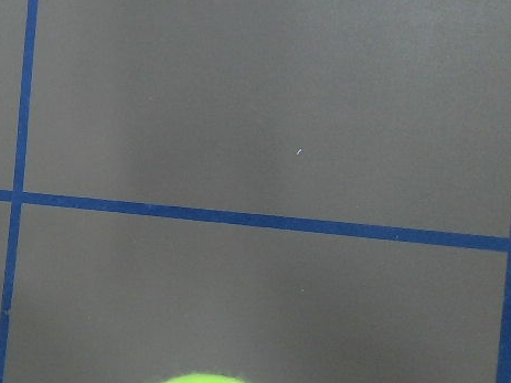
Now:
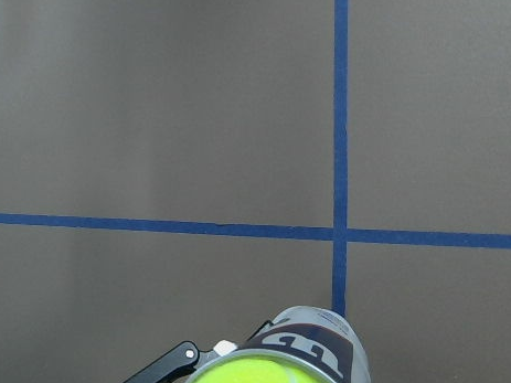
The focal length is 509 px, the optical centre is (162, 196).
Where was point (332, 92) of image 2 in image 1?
[21, 71]
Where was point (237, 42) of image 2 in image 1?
out of view
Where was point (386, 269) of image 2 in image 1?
[48, 227]
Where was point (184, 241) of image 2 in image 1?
out of view
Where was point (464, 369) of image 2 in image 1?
[96, 310]
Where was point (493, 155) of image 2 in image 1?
[132, 135]
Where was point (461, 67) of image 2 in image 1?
[116, 58]
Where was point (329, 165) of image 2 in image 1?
[14, 135]
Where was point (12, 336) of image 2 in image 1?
out of view
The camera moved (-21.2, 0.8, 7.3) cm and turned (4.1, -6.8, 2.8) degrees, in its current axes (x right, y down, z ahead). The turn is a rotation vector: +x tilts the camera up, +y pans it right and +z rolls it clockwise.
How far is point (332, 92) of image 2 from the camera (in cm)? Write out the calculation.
Match in image 1: (21, 71)
Lens distortion: small
Corrected for the turn = (21, 71) rotated by (-4.1, 6.8, -2.8) degrees = (81, 117)
Shift in x = 81 - 332 = -251 px
Pixels from centre = 81 - 162 = -81 px
Depth = (focal length * move right - pixels from centre * move ahead) / shift = (509 * (-21.2) - (-81) * 7.3) / (-251) = (-10790.8 - (-591.3)) / (-251) = -10199.5 / (-251) = 40.6 cm
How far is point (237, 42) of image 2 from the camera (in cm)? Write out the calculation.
Match in image 1: out of view, so can't triangulate
Depth by eye: about 43.6 cm
